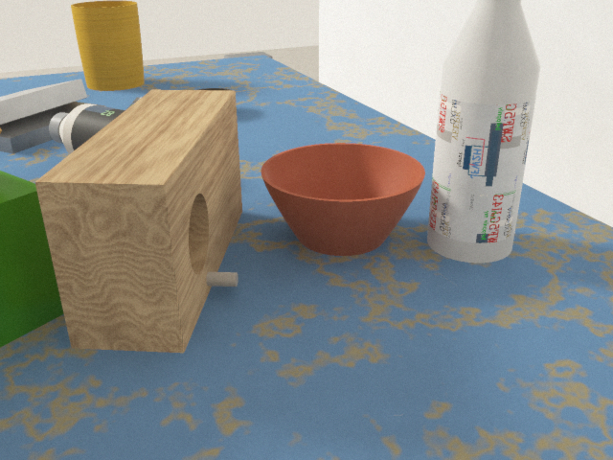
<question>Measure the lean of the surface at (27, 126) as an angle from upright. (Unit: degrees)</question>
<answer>89 degrees.</answer>
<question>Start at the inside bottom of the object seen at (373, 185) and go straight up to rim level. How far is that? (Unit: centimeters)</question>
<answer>5 cm.</answer>
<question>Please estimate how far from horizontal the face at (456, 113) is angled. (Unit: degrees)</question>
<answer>90 degrees.</answer>
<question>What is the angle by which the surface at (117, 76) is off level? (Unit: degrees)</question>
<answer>87 degrees.</answer>
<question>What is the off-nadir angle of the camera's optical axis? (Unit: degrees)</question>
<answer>64 degrees.</answer>
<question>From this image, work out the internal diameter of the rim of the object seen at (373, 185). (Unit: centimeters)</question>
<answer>11 cm.</answer>
